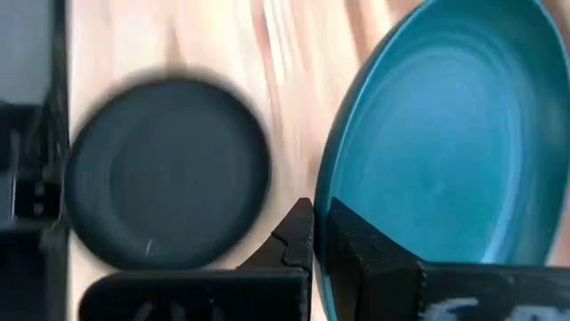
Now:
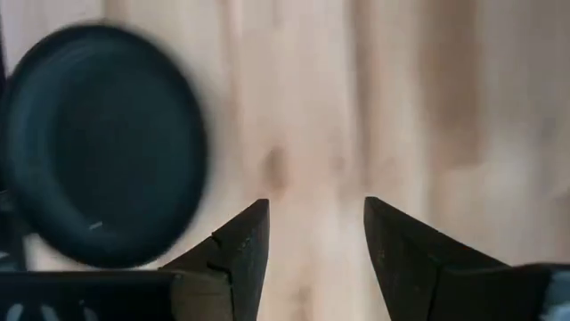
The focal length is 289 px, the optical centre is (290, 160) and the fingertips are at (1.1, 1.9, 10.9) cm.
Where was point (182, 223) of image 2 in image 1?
[241, 233]
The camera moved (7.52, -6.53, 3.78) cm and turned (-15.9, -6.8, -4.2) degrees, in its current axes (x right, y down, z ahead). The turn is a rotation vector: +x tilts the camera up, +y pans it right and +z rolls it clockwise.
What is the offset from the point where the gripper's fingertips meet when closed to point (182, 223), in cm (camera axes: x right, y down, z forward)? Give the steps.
In image 1: (241, 233)
Lens distortion: small
With the camera's turn undone = (241, 233) rotated by (15.9, 6.8, 4.2) degrees = (275, 149)
Shift in x = 275 − 182 = 93 px
Pixels from centre = 275 − 290 = -15 px
Depth = (focal length × move right − pixels from centre × move ahead) ÷ shift = (289 × 7.52 − (-15) × 3.78) ÷ 93 = (2173.28 − (-56.7)) ÷ 93 = 2229.98 ÷ 93 = 24.0 cm
Right of the camera = (x − centre x) × depth ÷ focal length = (182 − 290) × 24.0 ÷ 289 = -9.0 cm
Down from the camera = (y − centre y) × depth ÷ focal length = (223 − 160) × 24.0 ÷ 289 = 5.2 cm
Offset = (right, down, depth) − fingertips = (-9.0, 5.2, 24.0) − (1.1, 1.9, 10.9) = (-10.1, 3.3, 13.1) cm
Between the fingers? no
